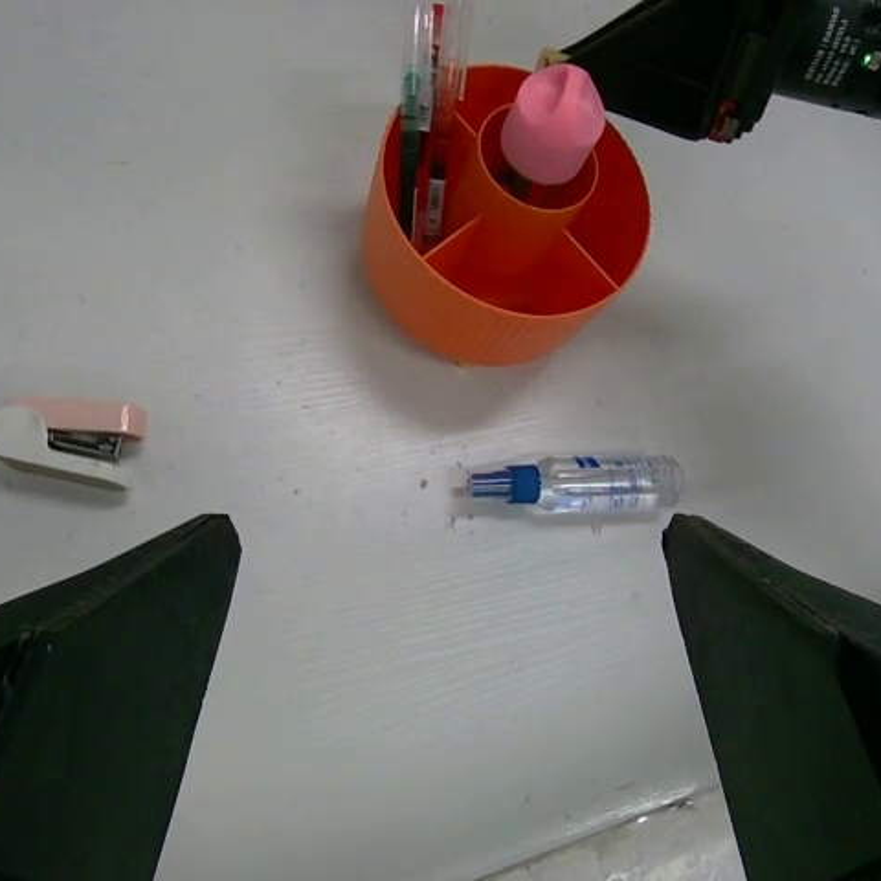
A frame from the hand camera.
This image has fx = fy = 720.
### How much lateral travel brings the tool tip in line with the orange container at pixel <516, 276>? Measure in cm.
right by 2.7 cm

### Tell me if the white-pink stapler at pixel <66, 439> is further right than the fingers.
no

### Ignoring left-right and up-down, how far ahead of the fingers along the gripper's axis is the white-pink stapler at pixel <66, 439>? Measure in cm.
13.5 cm

